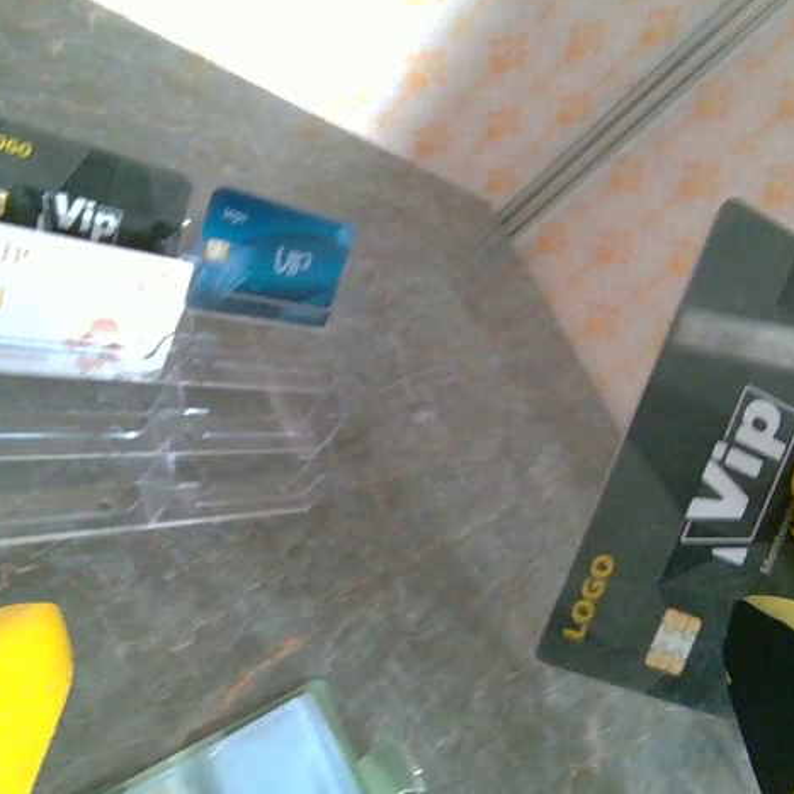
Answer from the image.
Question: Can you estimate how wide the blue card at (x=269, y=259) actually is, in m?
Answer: Roughly 0.054 m

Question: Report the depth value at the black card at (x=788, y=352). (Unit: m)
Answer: Roughly 0.118 m

